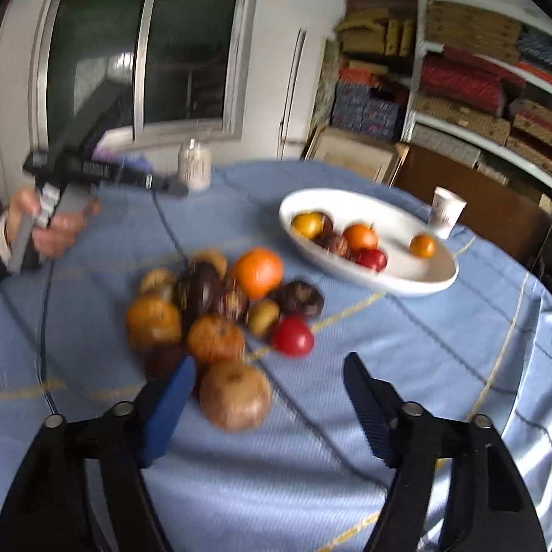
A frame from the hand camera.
- Suppose a tracker confused the two and placed the red tomato near 292,336 at the paper cup's location. In the image, is its error toward the left or right?
- Right
- Suppose you skip the paper cup except when it is farther from the camera than the round brown fruit near 236,395. Do you skip the paper cup?
- No
- From the camera's view, is the claim 'the orange near 257,271 is not right of the paper cup' mistaken?
- No
- If I push the white oval dish near 441,274 from its left side, will it move away from the centre or toward the centre of the photo?
- Away from the centre
